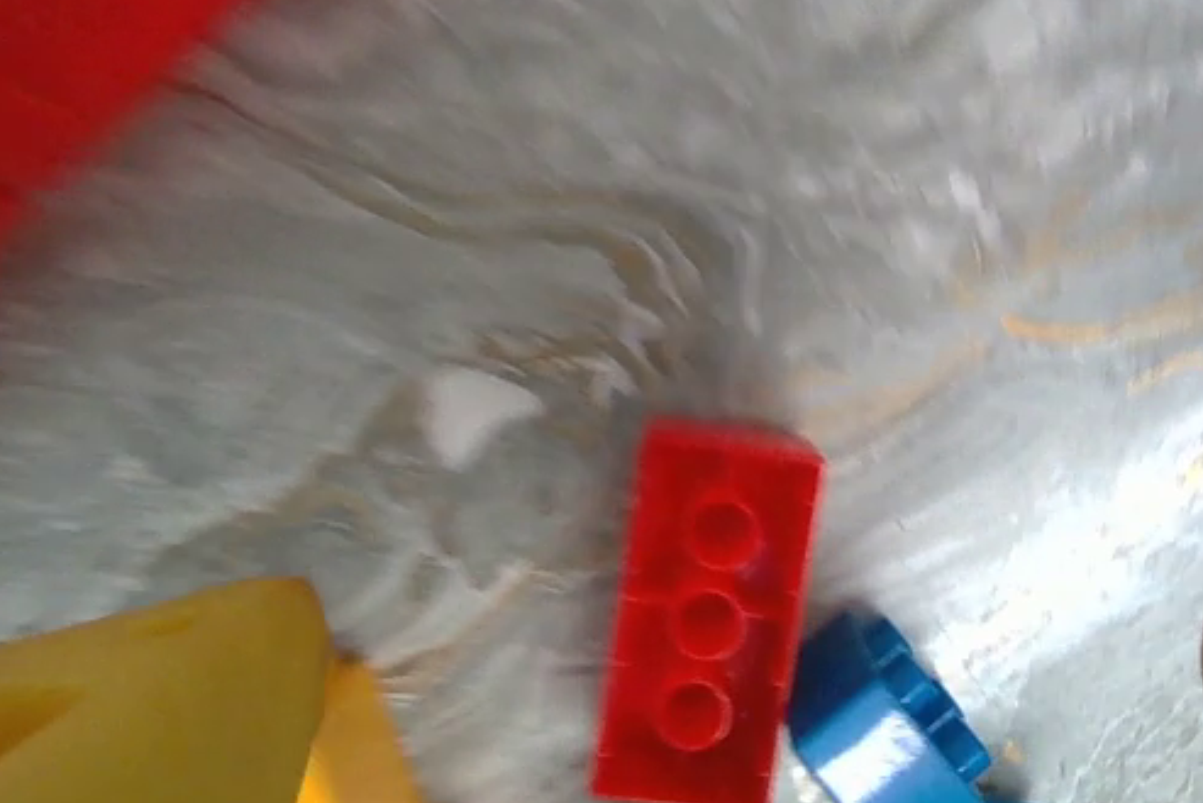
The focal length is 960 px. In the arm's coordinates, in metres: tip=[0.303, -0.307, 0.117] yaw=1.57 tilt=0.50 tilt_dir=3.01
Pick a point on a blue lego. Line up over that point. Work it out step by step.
Blue lego: at (877, 730)
Spot straight below the gripper: (729, 493)
Offset right in the image ≈ 0.024 m
Offset up in the image ≈ -0.038 m
Image right, in the arm's axes = (cos(yaw), sin(yaw)) = (cos(1.57), sin(1.57)) = (0.001, 1.000)
Image up, in the arm's axes = (-sin(yaw), cos(yaw)) = (-1.000, 0.001)
Move = offset right × image right + offset up × image up = 0.024 × (0.001, 1.000) + (-0.038) × (-1.000, 0.001) = (0.038, 0.024) m
New position = tip + move = (0.303, -0.307) + (0.038, 0.024) = (0.341, -0.283) m
Distance to move = √(0.038² + 0.024²) = 0.045 m
Lined up to begin with (within 0.02 m)? 0.045 ≥ 0.02, so no
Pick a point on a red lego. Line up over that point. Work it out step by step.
Red lego: at (703, 648)
Spot straight below the gripper: (729, 493)
Offset right in the image ≈ -0.004 m
Offset up in the image ≈ -0.026 m
Image right, in the arm's axes = (cos(yaw), sin(yaw)) = (cos(1.57), sin(1.57)) = (0.001, 1.000)
Image up, in the arm's axes = (-sin(yaw), cos(yaw)) = (-1.000, 0.001)
Move = offset right × image right + offset up × image up = -0.004 × (0.001, 1.000) + (-0.026) × (-1.000, 0.001) = (0.026, -0.004) m
New position = tip + move = (0.303, -0.307) + (0.026, -0.004) = (0.329, -0.311) m
Distance to move = √(0.026² + (-0.004)²) = 0.026 m
Lined up to begin with (within 0.02 m)? 0.026 ≥ 0.02, so no
